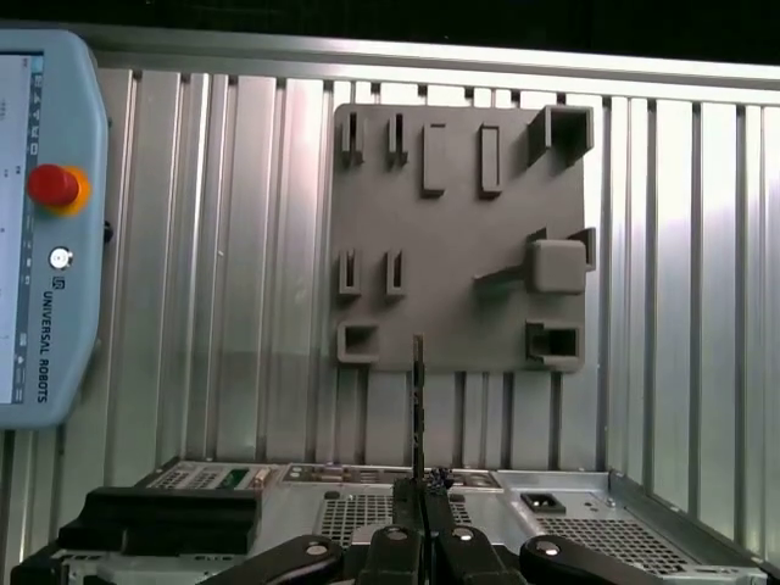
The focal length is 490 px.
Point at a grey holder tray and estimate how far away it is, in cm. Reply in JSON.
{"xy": [461, 244], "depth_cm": 39.3}
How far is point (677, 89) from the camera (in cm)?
41.2
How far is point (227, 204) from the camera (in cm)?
39.3
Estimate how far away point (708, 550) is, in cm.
26.6
